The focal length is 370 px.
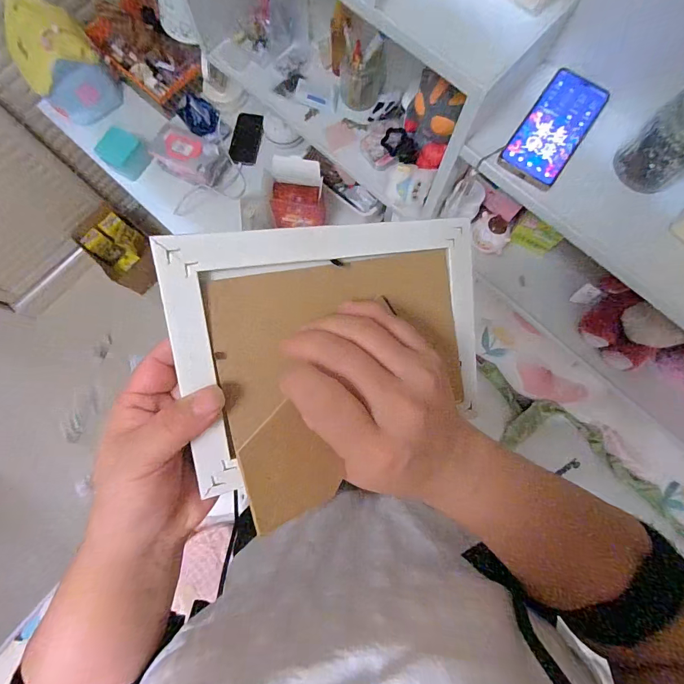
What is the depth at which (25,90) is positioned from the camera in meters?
1.416

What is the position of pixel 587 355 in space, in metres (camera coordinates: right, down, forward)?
(0.510, 0.029, 0.775)

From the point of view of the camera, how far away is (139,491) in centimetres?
18.1

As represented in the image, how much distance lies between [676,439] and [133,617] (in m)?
1.076

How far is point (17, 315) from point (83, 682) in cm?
245.5

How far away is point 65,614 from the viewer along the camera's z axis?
0.198 metres

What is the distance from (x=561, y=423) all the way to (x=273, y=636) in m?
1.113

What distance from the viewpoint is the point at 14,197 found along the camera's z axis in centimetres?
161.4

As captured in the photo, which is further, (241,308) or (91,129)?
(91,129)

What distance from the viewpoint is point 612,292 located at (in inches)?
26.36

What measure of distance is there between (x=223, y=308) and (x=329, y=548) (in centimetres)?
19.8

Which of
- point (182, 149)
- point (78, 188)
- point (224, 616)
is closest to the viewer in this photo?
point (224, 616)

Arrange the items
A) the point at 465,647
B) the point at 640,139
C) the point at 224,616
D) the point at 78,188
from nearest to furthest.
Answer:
the point at 465,647
the point at 224,616
the point at 640,139
the point at 78,188

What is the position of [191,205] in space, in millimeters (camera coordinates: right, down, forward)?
(-469, -424, 1161)

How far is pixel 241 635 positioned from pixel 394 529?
0.133 m

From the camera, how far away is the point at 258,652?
18.4 cm

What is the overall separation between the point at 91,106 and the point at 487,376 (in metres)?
1.554

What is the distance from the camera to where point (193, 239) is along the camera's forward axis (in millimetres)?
184

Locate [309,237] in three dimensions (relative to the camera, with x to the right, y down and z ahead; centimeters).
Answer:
(-1.8, -6.0, 21.3)

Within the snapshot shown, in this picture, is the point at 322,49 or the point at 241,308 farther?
the point at 322,49

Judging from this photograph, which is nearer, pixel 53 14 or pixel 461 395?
pixel 461 395

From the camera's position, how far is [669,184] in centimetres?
47.9

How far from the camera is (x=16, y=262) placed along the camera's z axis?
1.794 metres
